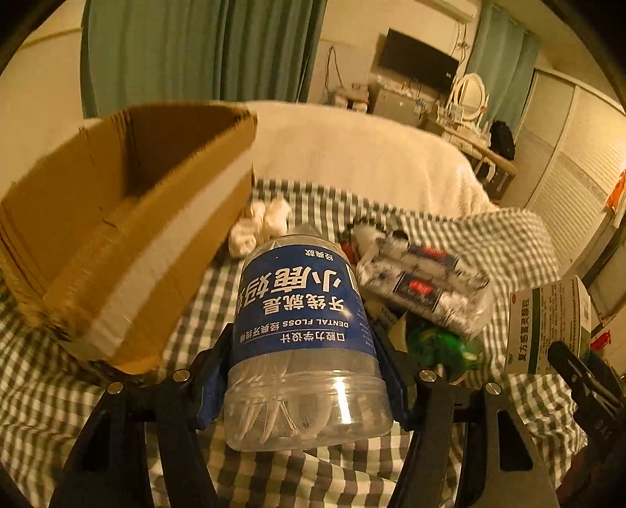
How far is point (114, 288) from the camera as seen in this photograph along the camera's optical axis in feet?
0.315

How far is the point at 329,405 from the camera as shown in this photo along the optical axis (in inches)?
2.50

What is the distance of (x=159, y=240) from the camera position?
5.03 inches

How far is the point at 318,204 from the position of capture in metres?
0.339

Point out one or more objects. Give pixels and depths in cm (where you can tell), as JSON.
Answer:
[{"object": "checked cloth", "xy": [51, 390]}, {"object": "open cardboard box", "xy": [117, 218], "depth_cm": 26.9}, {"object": "flower-print tissue pack", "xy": [423, 285], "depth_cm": 17.6}, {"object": "crumpled white tissue", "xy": [259, 226], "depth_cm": 25.8}, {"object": "clear dental floss jar", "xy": [301, 324]}, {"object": "green packet", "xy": [438, 344], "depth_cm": 15.8}]

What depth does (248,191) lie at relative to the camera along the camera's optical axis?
27.3cm

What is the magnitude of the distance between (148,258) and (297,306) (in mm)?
97

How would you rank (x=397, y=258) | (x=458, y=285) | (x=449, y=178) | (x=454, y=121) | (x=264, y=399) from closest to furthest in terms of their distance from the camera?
(x=264, y=399) → (x=458, y=285) → (x=397, y=258) → (x=449, y=178) → (x=454, y=121)

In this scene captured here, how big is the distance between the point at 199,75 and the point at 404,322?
2157 millimetres

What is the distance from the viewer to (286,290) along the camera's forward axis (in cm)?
9.2

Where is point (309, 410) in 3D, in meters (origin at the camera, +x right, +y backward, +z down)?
(0.002, -0.063, 0.043)

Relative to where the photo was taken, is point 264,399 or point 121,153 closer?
point 264,399

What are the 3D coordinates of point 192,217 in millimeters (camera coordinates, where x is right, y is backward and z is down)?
(-80, -160, -37)

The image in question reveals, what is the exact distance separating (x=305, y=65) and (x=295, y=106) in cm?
167.5

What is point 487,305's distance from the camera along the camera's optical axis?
6.09 inches

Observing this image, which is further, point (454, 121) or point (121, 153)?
point (454, 121)

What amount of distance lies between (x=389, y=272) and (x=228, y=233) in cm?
16.4

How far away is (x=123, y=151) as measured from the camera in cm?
25.0
